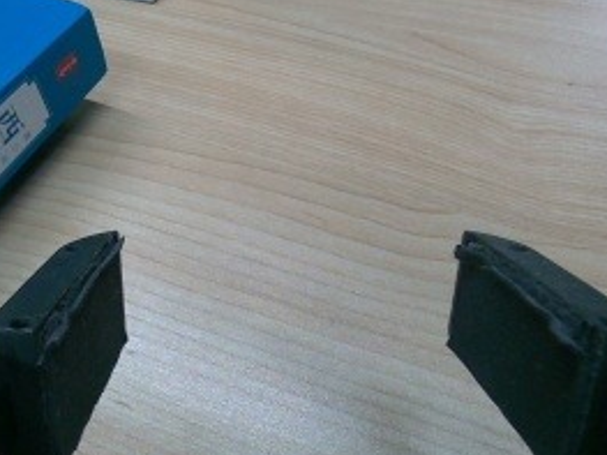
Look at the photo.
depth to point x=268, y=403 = 14 centimetres
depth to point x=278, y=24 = 23 centimetres
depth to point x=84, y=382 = 7 centimetres
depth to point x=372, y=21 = 24 centimetres
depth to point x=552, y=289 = 8 centimetres
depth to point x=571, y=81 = 22 centimetres
